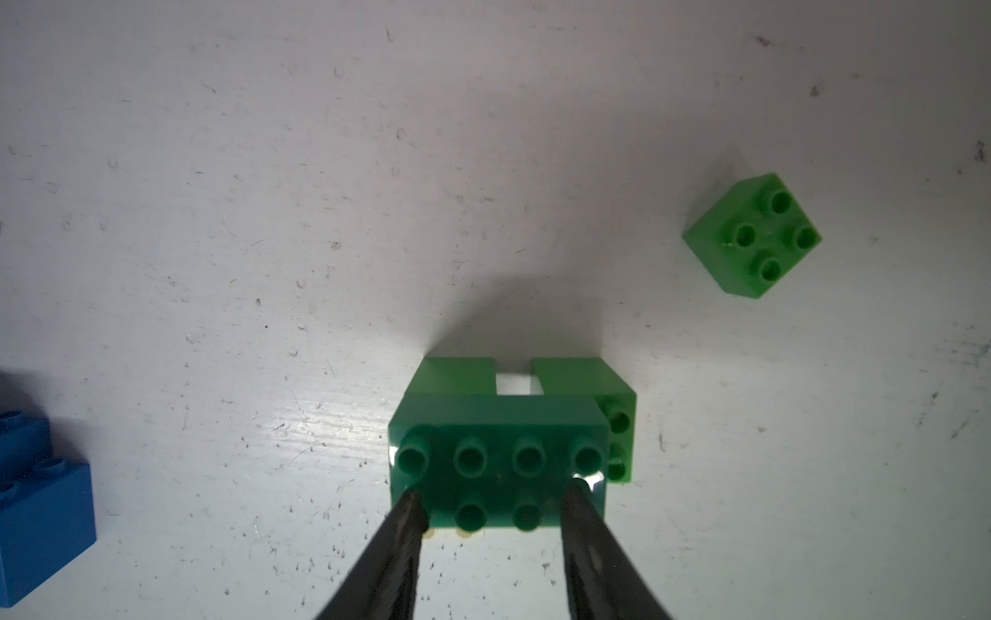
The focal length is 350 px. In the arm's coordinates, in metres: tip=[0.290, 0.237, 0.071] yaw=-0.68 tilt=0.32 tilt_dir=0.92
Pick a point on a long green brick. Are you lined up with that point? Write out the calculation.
Long green brick: pixel (498, 430)
Where the gripper would land: (495, 499)
Gap right in the image ≈ 0.001 m
Gap up in the image ≈ 0.018 m
Image right, in the arm's axes = (cos(yaw), sin(yaw)) = (cos(-0.68), sin(-0.68)) = (0.778, -0.629)
Image up, in the arm's axes = (-sin(yaw), cos(yaw)) = (0.629, 0.778)
Move = gap right · image right + gap up · image up = 0.001 · (0.778, -0.629) + 0.018 · (0.629, 0.778) = (0.012, 0.013) m
New position = tip + move = (0.290, 0.237) + (0.012, 0.013) = (0.302, 0.250) m
Length of the move = √(0.012² + 0.013²) = 0.018 m
Lined up (within 0.02 m)? 0.018 < 0.02, so yes
